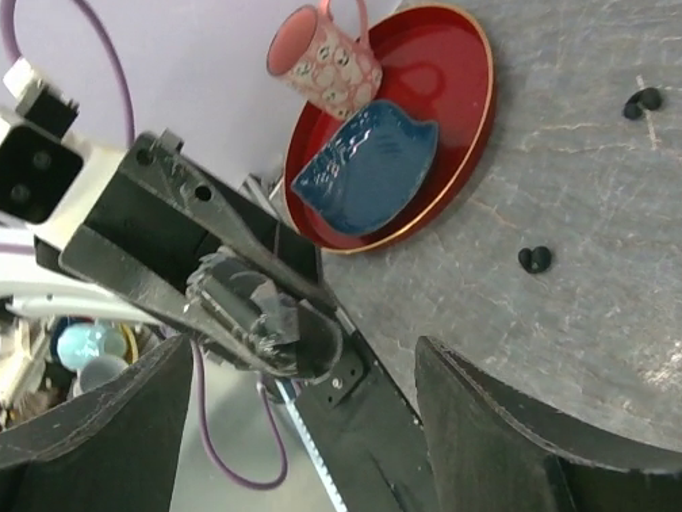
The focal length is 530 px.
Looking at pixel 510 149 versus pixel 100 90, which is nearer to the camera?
pixel 510 149

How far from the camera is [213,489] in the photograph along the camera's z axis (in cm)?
65.3

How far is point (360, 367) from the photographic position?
1.764ft

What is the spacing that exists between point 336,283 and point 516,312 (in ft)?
0.736

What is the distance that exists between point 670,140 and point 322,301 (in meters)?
0.343

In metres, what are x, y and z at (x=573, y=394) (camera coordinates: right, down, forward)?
(0.173, 0.104, 0.399)

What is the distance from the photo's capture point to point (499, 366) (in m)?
0.445

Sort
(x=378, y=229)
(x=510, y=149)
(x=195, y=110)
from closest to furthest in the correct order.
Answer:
(x=510, y=149), (x=378, y=229), (x=195, y=110)

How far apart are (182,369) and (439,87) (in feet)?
1.734

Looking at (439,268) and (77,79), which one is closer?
(439,268)

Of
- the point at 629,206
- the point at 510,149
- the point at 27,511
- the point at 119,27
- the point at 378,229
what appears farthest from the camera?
the point at 119,27

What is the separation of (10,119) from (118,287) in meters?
0.085

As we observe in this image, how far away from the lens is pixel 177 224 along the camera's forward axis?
0.235 metres

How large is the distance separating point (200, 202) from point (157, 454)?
0.137m

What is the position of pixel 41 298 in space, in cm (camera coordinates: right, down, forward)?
(-27.9, 4.0, 47.4)

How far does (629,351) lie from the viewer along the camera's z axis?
1.254 ft

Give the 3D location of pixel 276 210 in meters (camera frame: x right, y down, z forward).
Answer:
(-0.091, -0.063, 0.744)

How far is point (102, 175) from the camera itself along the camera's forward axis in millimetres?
255

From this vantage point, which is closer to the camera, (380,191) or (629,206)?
(629,206)

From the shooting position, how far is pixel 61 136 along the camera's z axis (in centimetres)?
24.2

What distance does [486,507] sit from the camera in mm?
90

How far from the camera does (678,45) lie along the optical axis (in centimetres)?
42.7

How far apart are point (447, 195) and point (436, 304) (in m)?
0.104
